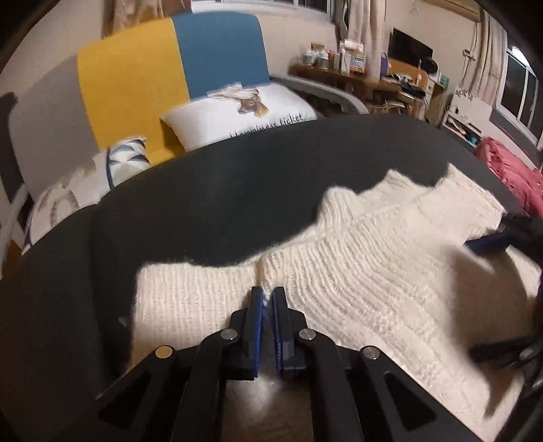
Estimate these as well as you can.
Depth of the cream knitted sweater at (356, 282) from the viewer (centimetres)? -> 12 cm
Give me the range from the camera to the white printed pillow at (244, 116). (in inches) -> 22 in
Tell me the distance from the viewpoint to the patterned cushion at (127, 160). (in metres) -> 0.45 m
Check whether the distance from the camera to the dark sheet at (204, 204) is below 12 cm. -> no
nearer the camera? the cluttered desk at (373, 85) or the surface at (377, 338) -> the surface at (377, 338)
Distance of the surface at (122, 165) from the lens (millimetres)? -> 432 mm
